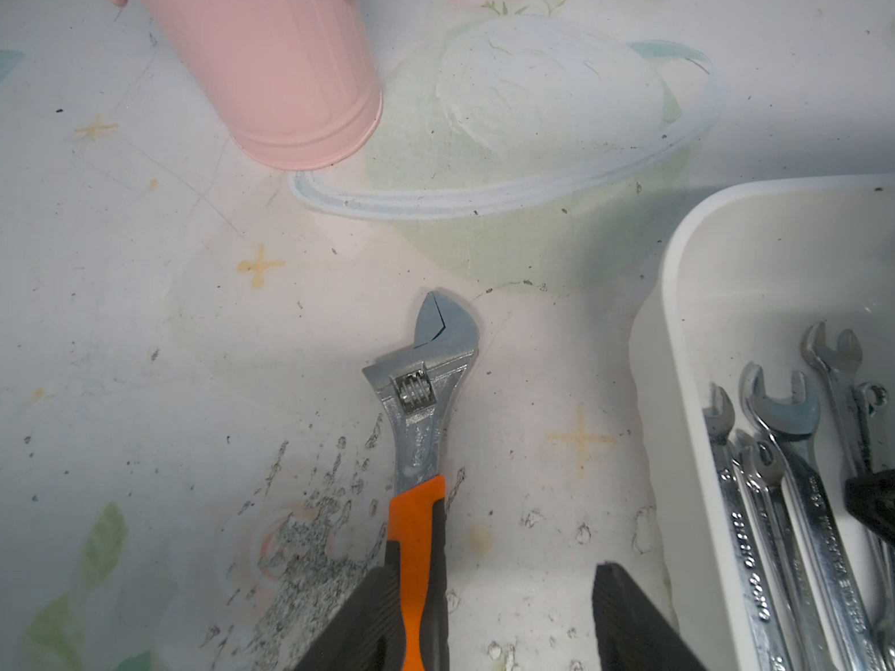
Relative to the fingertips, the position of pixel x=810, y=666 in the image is lower.
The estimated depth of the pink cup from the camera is 16.4 centimeters.
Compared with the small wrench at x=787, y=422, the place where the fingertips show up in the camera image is lower.
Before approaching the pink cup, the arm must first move 9.4 centimeters left and 12.3 centimeters up.
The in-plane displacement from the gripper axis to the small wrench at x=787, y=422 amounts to 14.4 centimeters right and 2.6 centimeters down.
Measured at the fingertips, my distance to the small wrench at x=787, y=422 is 17.2 centimeters.
